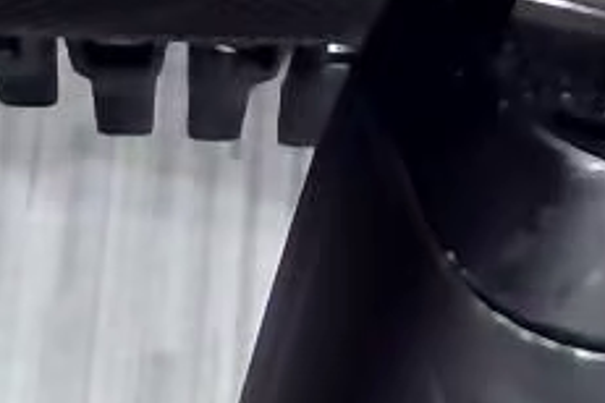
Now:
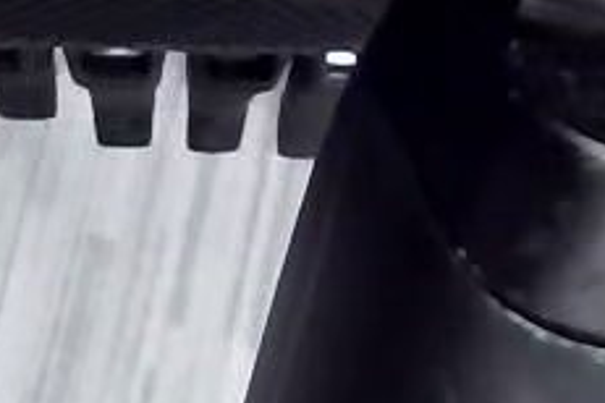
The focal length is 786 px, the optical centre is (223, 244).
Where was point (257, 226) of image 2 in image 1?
hidden
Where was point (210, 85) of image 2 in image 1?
on the gripper
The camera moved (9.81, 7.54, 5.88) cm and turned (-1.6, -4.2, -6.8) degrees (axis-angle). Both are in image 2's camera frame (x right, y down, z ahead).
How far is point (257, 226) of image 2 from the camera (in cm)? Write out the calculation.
In image 1: hidden, so can't triangulate
Depth by eye ≈ 71.5 cm
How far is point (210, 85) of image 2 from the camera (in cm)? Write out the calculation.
In image 1: it moves with the camera, so can't triangulate
Depth by eye ≈ 12.3 cm
